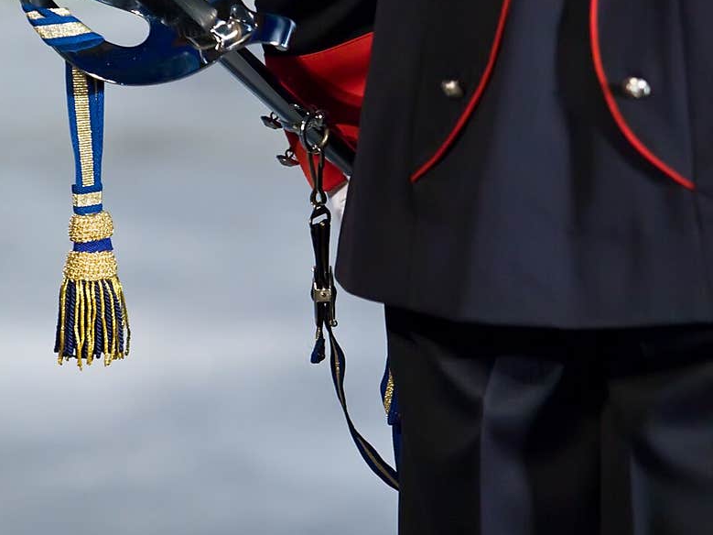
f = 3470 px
Checking: how far is the spot at x=693, y=157 from my camera right now?
approximately 1.58m
Check whether the distance from the camera to the spot at x=438, y=376 is below 4m. Answer yes or no.
yes
Estimate how far from the lens the spot at x=703, y=163 is.
approximately 1.58m
Depth reading at the blue and gold tassel?
approximately 1.87m
Given 3m, is the spot at x=328, y=23 nearer the camera than that? Answer yes or no.
yes
